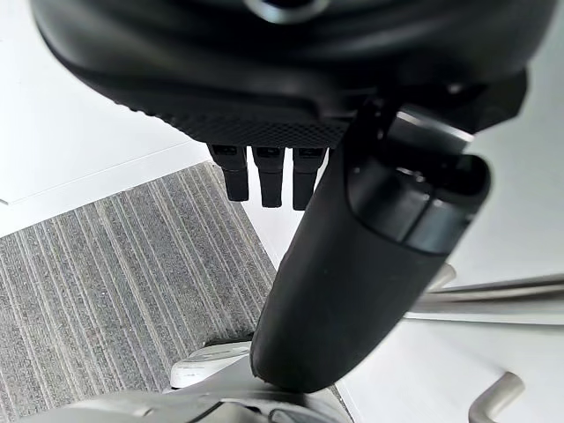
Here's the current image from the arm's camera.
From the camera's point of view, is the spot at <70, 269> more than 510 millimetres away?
yes
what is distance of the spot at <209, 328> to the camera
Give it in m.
It's 0.65 metres away.
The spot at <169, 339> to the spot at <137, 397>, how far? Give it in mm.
They're about 630 millimetres apart.
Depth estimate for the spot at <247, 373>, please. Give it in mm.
It's roughly 96 millimetres from the lens.
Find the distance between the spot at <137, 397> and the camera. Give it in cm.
Depth: 9 centimetres.
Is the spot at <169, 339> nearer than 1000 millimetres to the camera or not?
yes
